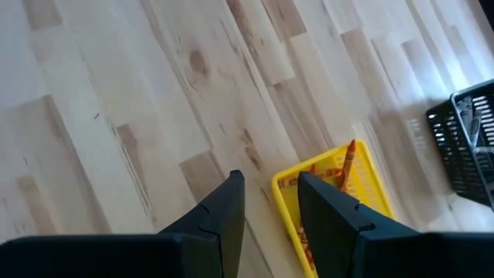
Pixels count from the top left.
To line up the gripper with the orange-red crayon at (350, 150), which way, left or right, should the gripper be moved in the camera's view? right
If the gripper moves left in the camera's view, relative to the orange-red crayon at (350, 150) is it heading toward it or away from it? away from it
